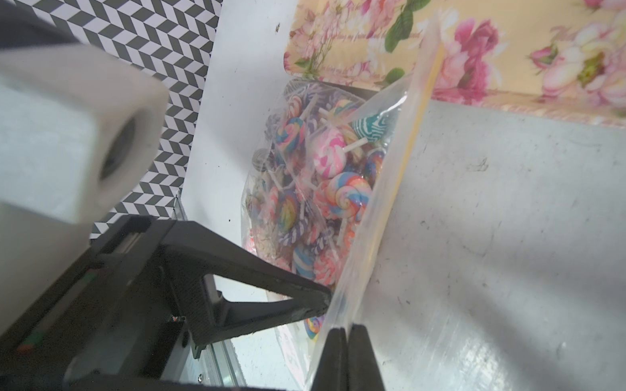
Query: Please report the distance between the lens and point column 358, row 38. Measure in mm. Number only.
Result: 183
Query: Please report the distance between the lens and the tray at column 551, row 22. Measure in mm. Number only.
Result: 96
Query: Please report the distance between the lens and point column 249, row 74. Measure in mm. Number only.
Result: 353
